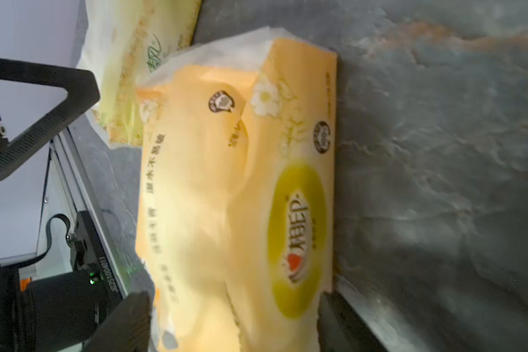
* **lens-to-soft orange-yellow plastic-wrapped tissue pack at 236,105 distance:** 8.9 cm
* **gripper-frame vertical shift to the soft orange-yellow plastic-wrapped tissue pack at 236,105:** Up: 5.7 cm
* **the soft orange-yellow plastic-wrapped tissue pack at 236,105 side-to-side offset from the fingertips:** Right: 0.1 cm
